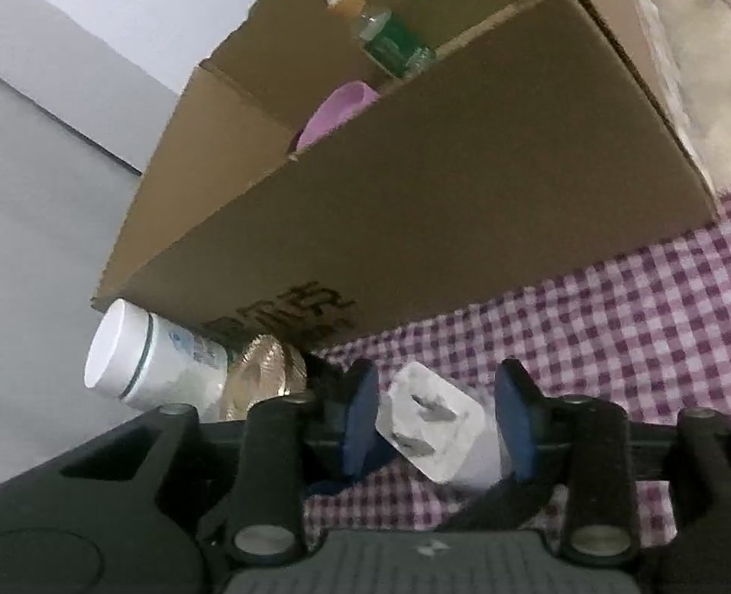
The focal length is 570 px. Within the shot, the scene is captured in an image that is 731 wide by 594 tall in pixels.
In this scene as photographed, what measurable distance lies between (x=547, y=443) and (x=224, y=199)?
0.376 meters

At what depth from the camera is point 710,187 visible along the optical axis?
192 mm

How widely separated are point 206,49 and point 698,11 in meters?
1.181

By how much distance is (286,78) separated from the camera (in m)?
0.437

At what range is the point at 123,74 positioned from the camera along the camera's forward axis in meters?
1.057

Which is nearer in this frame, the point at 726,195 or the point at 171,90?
the point at 726,195

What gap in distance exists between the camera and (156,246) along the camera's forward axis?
37.6cm

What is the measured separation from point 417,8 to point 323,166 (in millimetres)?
230

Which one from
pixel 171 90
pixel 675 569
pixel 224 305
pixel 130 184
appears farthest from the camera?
pixel 130 184

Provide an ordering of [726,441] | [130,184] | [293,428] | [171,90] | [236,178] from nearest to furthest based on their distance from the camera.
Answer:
[726,441] → [293,428] → [236,178] → [171,90] → [130,184]

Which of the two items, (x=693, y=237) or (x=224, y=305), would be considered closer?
(x=693, y=237)

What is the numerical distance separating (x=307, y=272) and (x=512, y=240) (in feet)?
0.310

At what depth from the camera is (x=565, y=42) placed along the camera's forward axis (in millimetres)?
133

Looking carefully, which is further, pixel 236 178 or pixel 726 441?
pixel 236 178

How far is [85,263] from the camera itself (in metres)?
1.228

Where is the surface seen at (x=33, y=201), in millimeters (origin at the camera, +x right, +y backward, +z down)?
(-766, -1145, -199)

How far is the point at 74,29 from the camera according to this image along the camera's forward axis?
96.0cm

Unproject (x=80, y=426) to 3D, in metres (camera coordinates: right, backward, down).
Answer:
(-0.646, -1.164, 0.299)

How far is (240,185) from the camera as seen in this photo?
1.441 ft

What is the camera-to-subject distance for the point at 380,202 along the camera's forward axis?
20.9cm

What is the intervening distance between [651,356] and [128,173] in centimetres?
136.5

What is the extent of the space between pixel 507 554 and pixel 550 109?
0.440 feet

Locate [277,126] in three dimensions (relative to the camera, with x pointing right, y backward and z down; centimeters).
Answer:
(-7.8, -48.1, -14.6)
